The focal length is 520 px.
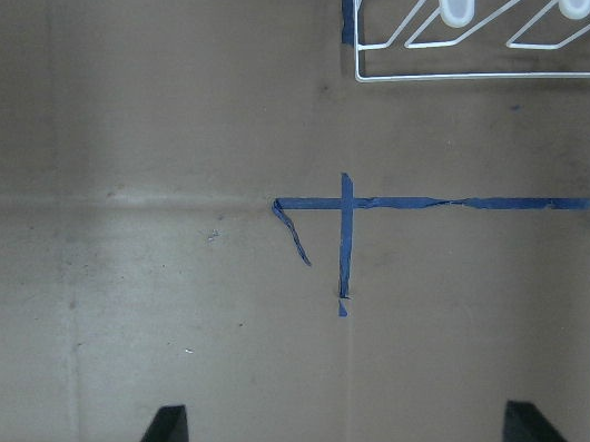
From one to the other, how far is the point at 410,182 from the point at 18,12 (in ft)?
1.195

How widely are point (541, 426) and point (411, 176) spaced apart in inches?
13.40

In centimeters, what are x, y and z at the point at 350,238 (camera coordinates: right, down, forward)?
(4.9, 1.6, 45.7)

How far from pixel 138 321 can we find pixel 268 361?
0.123m

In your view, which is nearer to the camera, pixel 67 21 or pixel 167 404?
pixel 67 21

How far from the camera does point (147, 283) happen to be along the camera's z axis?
1.524ft

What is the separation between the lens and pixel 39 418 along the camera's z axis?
47.9cm

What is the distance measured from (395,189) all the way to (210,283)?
0.184m

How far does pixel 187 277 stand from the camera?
1.520 feet

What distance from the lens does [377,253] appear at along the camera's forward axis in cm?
45.8

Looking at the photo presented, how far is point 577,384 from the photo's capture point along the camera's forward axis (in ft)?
1.529

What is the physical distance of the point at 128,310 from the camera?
0.467 meters

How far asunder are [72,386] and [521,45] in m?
0.498

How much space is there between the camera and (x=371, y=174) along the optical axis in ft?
1.482

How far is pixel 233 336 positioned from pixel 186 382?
2.41 inches

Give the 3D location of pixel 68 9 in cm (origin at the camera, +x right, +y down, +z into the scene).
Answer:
(-19.1, -17.9, 44.3)

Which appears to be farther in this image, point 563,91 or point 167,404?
point 167,404

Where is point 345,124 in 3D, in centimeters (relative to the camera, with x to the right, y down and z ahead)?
(4.4, -8.4, 44.8)

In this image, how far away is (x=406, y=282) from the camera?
46.0 centimetres

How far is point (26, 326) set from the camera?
1.543ft
